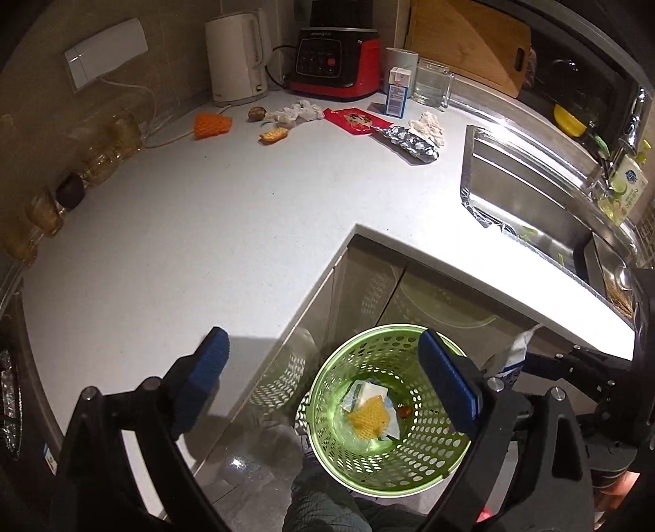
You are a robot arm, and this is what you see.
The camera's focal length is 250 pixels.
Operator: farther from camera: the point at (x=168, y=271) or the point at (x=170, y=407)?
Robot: point at (x=168, y=271)
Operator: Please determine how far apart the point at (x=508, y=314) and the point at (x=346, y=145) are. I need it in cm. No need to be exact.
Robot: 34
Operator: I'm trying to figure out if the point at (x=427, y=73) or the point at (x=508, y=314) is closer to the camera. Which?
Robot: point at (x=508, y=314)
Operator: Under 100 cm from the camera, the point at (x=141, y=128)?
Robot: Yes
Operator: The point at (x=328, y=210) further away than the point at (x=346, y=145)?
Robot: No
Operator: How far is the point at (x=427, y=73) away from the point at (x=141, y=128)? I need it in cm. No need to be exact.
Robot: 74
